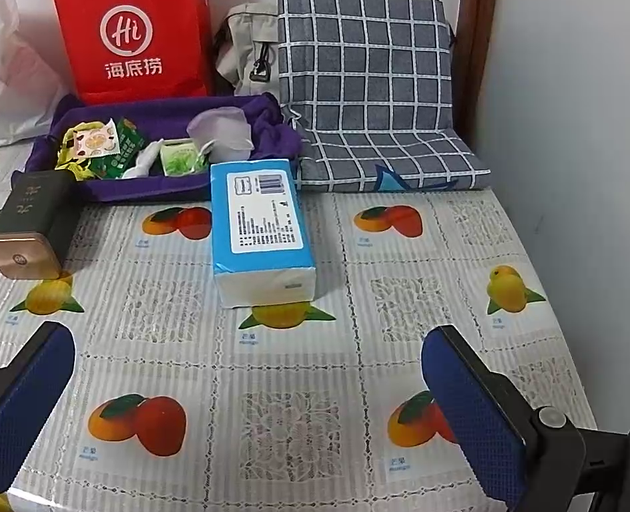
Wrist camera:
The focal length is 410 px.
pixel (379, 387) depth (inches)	13
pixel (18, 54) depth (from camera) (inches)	18
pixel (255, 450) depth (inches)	12
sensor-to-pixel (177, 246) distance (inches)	17
